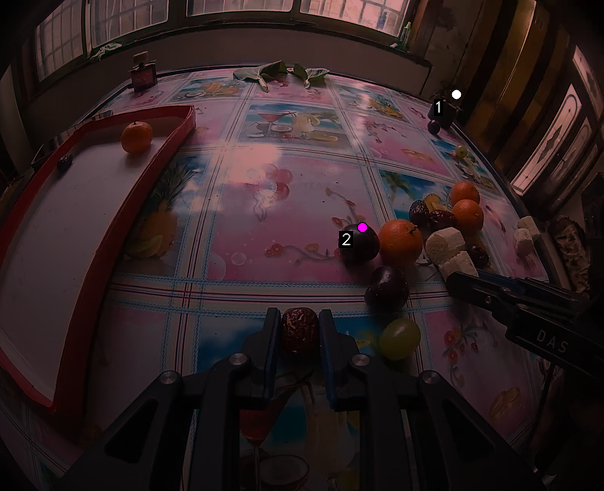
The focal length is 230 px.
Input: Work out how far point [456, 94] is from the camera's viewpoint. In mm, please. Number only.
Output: 898
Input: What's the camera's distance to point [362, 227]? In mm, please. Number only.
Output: 146
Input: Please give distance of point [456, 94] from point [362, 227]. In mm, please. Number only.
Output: 1510
